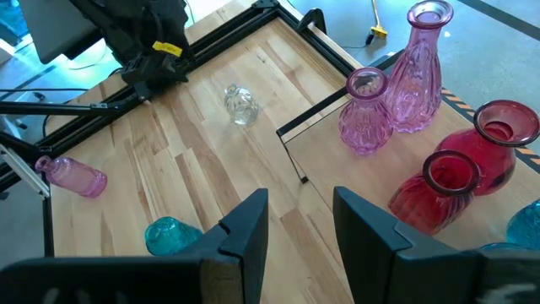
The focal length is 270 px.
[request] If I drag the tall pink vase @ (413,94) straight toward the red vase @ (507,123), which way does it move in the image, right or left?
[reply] right
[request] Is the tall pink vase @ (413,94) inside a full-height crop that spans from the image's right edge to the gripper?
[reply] yes
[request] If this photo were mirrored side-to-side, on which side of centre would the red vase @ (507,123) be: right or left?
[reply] left
